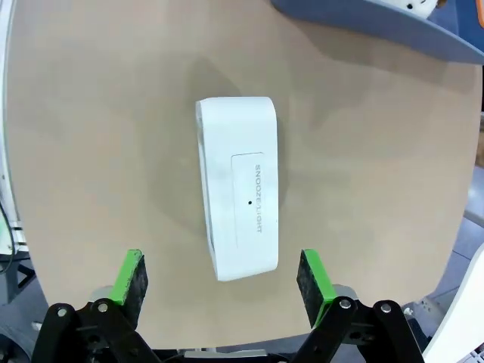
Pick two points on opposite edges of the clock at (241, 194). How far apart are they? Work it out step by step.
Physical span ≈ 12.5 cm
Edges: (234, 96), (248, 276)
Span in pixels = sqrt((248 - 234)^2 + (276 - 96)^2) = 181 px
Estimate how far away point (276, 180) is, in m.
0.175
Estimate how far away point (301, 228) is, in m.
0.273
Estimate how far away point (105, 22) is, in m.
0.184
